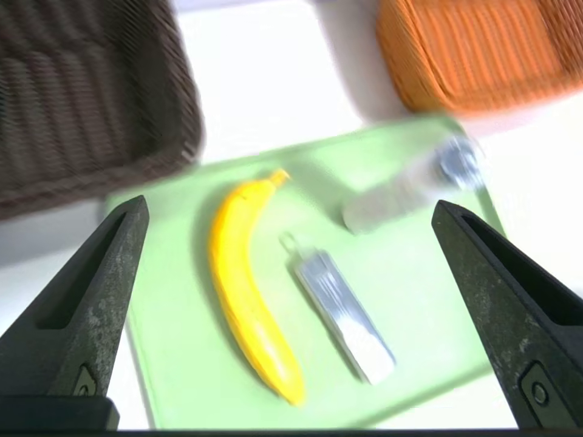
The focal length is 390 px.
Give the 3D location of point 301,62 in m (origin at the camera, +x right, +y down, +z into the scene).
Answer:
(0.010, -0.167, 0.421)

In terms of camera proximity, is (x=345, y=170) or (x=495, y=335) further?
(x=345, y=170)

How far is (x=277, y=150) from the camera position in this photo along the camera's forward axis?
38.7 cm

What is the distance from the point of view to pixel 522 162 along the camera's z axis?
472 millimetres

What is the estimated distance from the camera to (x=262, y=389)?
33.5 centimetres

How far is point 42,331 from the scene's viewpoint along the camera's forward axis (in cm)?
6.8

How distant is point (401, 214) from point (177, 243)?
0.191 metres

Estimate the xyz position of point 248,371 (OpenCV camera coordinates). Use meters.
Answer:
(-0.038, 0.132, 0.335)

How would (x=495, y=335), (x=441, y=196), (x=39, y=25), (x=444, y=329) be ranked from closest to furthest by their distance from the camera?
(x=495, y=335) → (x=441, y=196) → (x=39, y=25) → (x=444, y=329)

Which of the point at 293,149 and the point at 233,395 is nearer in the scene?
the point at 233,395

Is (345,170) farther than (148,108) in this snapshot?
Yes

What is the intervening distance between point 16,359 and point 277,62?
1.308ft

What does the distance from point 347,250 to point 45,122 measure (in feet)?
0.981

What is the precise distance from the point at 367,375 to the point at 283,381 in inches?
3.16

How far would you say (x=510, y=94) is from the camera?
38.7 cm

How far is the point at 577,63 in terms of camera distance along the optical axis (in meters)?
0.486

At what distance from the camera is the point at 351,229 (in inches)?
15.18

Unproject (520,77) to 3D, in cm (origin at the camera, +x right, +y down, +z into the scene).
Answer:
(27.1, -16.8, 48.7)

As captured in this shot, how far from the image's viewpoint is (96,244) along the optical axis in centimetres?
9.3

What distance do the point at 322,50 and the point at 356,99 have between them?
66 millimetres

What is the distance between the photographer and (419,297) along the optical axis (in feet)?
1.295

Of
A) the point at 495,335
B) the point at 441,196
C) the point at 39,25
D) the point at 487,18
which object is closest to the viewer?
the point at 495,335

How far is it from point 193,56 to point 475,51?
0.330m
